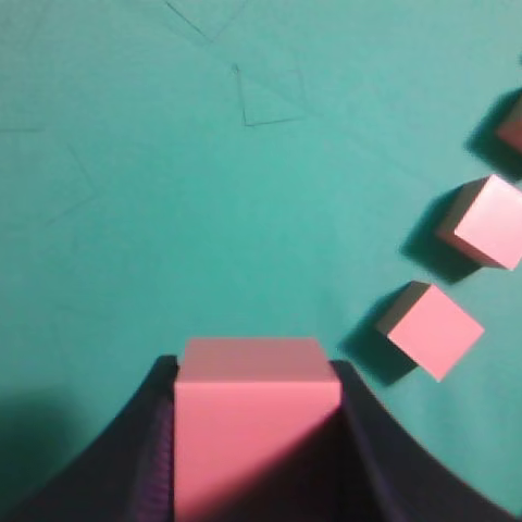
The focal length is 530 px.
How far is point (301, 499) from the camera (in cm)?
10.1
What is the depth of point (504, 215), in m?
0.229
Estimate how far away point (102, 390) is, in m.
0.263
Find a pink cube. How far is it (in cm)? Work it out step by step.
Position in the image: (424, 323)
Endpoints: (397, 299), (462, 356)
Size in the image = sqrt((462 - 397)**2 + (356 - 299)**2) = 86 px
True size ~ 3.7 cm
Depth = focal length * true size / size in the image = 530 * 3.7 / 86 = 22.8 cm
